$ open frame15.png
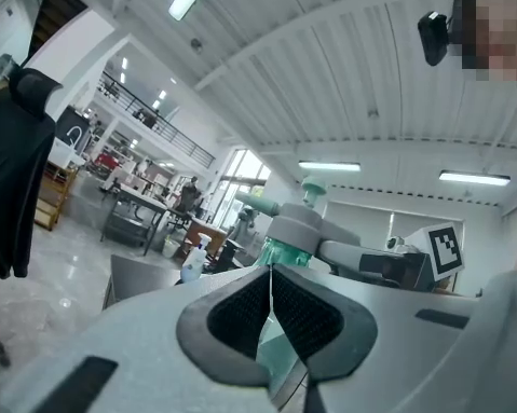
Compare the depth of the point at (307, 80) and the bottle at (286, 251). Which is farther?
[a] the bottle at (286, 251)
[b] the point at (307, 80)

b

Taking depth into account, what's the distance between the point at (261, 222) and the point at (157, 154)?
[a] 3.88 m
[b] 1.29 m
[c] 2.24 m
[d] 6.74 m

a

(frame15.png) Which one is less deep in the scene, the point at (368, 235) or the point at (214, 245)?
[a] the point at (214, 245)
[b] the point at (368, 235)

a

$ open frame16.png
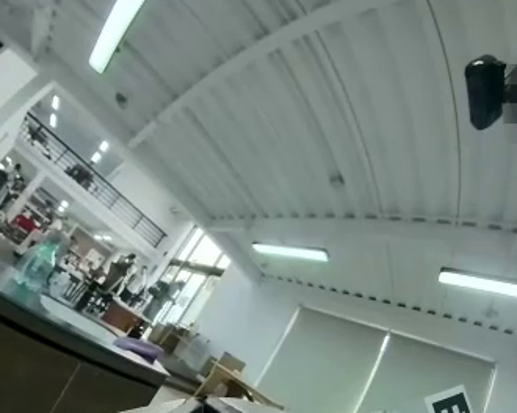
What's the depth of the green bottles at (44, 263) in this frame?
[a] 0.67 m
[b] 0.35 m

a

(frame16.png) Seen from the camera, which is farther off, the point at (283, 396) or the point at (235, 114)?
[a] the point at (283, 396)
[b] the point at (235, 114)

a

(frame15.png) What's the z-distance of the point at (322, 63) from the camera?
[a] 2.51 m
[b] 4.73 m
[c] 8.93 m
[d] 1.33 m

d

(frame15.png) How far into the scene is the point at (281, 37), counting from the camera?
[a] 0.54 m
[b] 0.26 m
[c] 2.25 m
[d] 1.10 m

d

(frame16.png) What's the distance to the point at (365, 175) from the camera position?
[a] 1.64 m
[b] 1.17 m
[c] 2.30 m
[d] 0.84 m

c

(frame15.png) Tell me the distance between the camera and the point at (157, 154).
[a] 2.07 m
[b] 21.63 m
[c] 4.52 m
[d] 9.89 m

c

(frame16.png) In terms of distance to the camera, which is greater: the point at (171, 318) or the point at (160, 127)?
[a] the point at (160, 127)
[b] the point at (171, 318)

b

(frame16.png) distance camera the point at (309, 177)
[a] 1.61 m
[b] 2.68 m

b

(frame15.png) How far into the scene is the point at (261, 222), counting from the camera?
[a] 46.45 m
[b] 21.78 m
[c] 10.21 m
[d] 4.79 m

d

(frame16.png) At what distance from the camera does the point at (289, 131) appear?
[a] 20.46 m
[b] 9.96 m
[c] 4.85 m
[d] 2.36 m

d

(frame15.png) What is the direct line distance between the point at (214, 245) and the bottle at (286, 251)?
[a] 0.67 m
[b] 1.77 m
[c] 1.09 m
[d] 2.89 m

d

